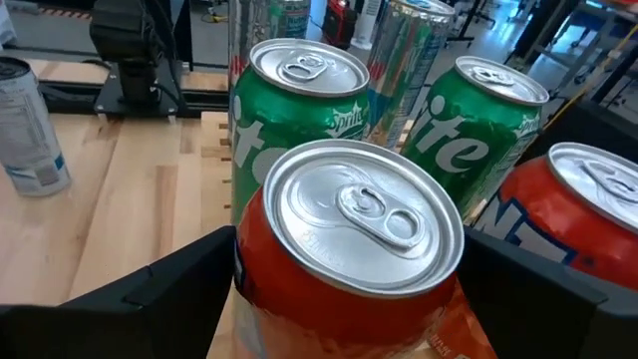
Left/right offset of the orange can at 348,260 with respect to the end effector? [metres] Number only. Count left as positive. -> 0.003
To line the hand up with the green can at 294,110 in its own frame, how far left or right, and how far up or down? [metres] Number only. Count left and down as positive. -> 0.020, -0.036
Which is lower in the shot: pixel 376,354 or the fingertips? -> pixel 376,354
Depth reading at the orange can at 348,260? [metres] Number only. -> 0.075
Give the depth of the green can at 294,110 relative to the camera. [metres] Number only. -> 0.132
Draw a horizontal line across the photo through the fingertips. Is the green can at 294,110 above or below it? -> above
